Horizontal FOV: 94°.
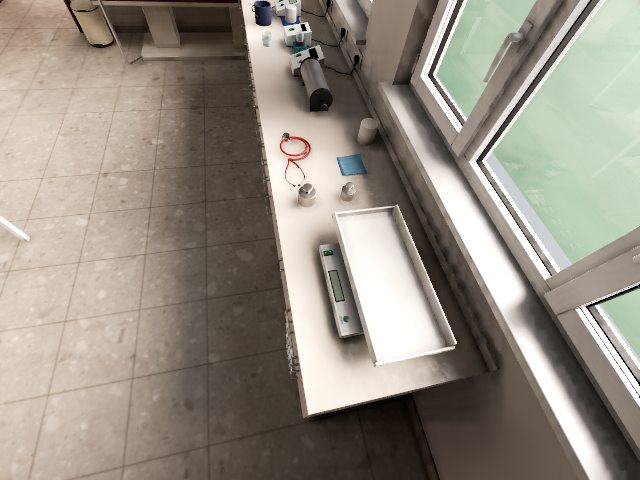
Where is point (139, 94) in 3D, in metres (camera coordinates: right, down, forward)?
(-1.784, -1.438, 2.940)

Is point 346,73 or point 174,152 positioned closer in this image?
point 346,73

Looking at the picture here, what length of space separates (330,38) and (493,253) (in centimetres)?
186.5

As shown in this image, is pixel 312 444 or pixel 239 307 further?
pixel 239 307

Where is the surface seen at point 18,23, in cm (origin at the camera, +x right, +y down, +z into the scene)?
(-346.0, -248.4, 341.3)

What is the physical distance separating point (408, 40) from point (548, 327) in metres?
1.198

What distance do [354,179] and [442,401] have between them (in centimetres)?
107.7

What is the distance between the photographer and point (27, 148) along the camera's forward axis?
2.447 meters

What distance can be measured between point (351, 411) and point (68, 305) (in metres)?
1.810

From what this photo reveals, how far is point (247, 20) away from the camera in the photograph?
6.812 feet

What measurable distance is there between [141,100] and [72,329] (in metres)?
2.223

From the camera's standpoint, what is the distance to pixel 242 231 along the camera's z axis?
221.2 centimetres

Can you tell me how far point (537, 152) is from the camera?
2624mm

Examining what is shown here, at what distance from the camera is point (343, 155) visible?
1443mm

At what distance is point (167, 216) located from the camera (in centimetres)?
222.2

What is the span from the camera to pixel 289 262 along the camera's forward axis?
1.111 metres

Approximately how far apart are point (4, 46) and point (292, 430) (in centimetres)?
470.5

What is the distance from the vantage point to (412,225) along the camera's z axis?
125.6 cm

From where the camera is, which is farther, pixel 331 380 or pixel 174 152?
pixel 174 152

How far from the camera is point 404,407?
5.552 ft

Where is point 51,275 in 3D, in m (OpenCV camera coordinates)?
(-1.723, 0.228, 1.909)

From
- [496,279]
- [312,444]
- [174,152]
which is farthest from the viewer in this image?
[174,152]

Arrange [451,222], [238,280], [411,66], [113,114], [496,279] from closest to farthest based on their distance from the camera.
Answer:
1. [496,279]
2. [451,222]
3. [411,66]
4. [238,280]
5. [113,114]
